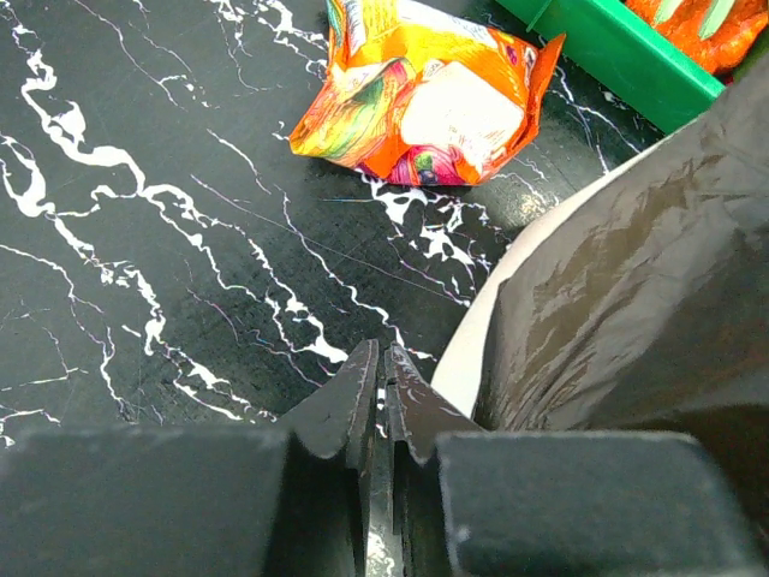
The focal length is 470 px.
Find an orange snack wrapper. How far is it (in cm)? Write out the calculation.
Pixel: (430, 95)
Endpoints: (327, 73), (537, 124)
Size in pixels = sqrt((537 - 327)**2 + (124 - 73)**2) = 216 px
Physical size ~ 12.6 cm
Distance from the camera = focal length * physical size / size in pixels = 470 * 12.6 / 216 = 27.4 cm
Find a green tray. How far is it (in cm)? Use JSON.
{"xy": [629, 57], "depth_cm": 28.3}
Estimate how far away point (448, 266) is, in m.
0.300
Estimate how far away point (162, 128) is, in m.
0.277
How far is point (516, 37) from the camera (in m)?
0.300
